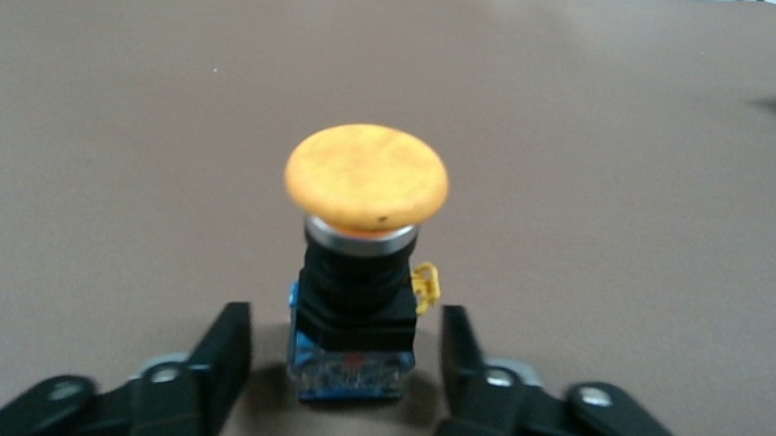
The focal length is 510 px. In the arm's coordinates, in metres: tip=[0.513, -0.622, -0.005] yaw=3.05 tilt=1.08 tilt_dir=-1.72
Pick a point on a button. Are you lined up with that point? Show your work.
Button: at (366, 185)
Where the gripper would land if lowered straight down: (345, 354)
Error right in the image ≈ 0.001 m
Error up in the image ≈ -0.012 m (measured parallel to the ground, though from here the point appears above the landing spot)
Image right, in the arm's axes = (cos(yaw), sin(yaw)) = (cos(3.05), sin(3.05)) = (-0.996, 0.091)
Image up, in the arm's axes = (-sin(yaw), cos(yaw)) = (-0.091, -0.996)
Move = error right × image right + error up × image up = 0.001 × (-0.996, 0.091) + (-0.012) × (-0.091, -0.996) = (0.000, 0.012) m
New position = tip + move = (0.513, -0.622) + (0.000, 0.012) = (0.513, -0.610) m
Length of the move = √(0.000² + 0.012²) = 0.012 m
Lined up (within 0.02 m)? 0.012 < 0.02, so yes
